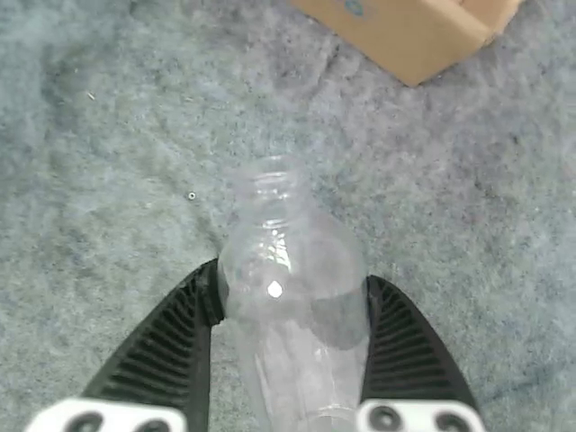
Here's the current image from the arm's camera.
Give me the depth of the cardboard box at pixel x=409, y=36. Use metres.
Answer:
0.140 meters
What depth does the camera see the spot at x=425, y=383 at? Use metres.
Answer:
0.084 meters
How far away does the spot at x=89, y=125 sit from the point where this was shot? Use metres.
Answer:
0.161 meters
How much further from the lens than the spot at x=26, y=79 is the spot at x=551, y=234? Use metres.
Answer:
0.032 meters
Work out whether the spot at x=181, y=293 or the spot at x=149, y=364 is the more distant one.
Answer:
the spot at x=181, y=293
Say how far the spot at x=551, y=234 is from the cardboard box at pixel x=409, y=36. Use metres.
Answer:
0.118 meters
